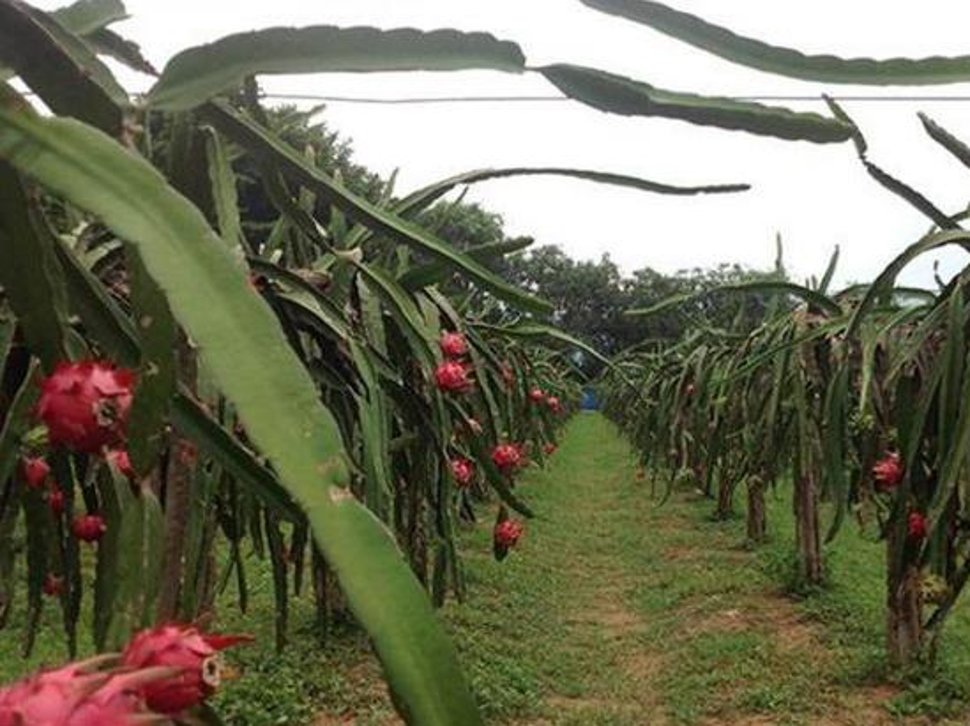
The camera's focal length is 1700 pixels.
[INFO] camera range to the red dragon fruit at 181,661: 1.45 metres
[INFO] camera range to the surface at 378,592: 1.51 metres
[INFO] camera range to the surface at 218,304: 1.58 metres
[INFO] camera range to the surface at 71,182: 1.60 metres
